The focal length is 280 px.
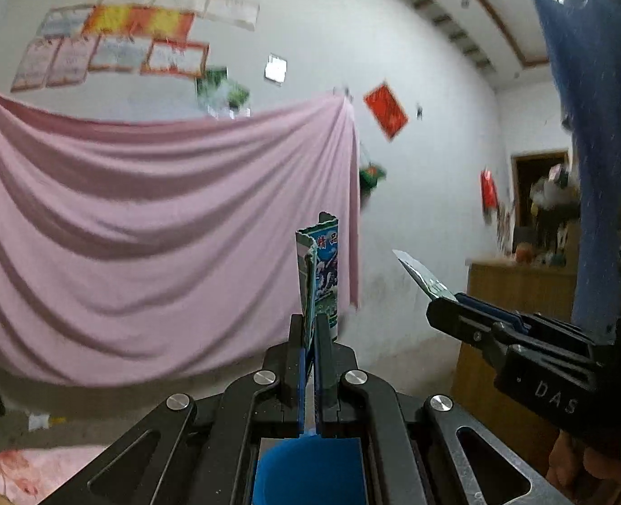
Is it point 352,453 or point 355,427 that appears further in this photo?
point 352,453

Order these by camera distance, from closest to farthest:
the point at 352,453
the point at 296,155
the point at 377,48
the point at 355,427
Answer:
the point at 355,427 < the point at 352,453 < the point at 296,155 < the point at 377,48

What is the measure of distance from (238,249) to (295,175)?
0.409 meters

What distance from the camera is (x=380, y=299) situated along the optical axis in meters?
1.567

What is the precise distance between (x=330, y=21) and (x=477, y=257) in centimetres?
235.8

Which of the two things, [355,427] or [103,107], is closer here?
[355,427]

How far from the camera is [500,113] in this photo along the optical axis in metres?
3.021

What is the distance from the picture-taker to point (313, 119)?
122.8 cm

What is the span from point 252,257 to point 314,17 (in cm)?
147.9

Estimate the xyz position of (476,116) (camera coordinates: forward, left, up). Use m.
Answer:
(2.439, -1.880, 1.524)

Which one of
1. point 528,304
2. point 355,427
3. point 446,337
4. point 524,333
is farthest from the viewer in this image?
point 446,337

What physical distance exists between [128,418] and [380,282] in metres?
1.470

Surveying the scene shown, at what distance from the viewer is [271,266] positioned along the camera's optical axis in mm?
1107

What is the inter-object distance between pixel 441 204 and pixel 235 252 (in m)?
1.578

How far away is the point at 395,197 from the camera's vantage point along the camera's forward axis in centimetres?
160.7

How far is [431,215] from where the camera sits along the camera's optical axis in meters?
1.831

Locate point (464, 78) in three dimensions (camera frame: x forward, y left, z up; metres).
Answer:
(2.361, -1.790, 1.994)

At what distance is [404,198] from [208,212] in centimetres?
119.6

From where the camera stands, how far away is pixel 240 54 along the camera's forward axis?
1.031m

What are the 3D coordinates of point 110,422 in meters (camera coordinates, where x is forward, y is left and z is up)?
(0.746, 0.808, -0.697)

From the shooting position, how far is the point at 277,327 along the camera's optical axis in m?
1.124

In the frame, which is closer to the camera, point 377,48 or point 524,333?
point 524,333

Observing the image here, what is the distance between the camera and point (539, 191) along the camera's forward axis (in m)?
1.102
